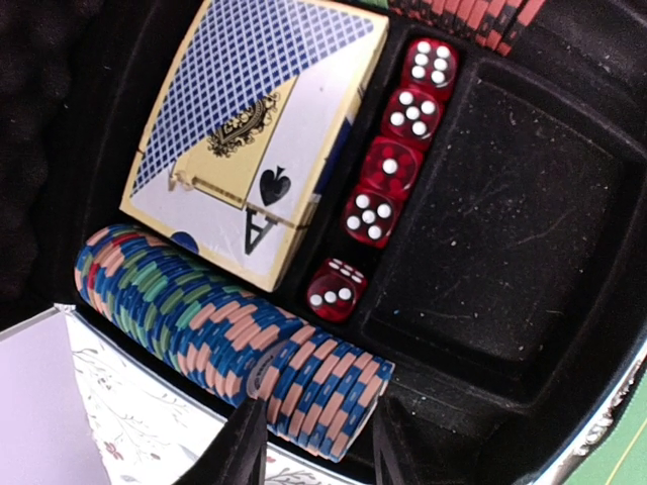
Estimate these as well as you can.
> Need to align with the black case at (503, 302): what's my horizontal and vertical correction?
[A] right: 6 cm and up: 2 cm [B] left: 6 cm and up: 2 cm
A
> Along the approach vector, what's the offset from the TCP to the black case?
[A] 3 cm [B] 4 cm
A
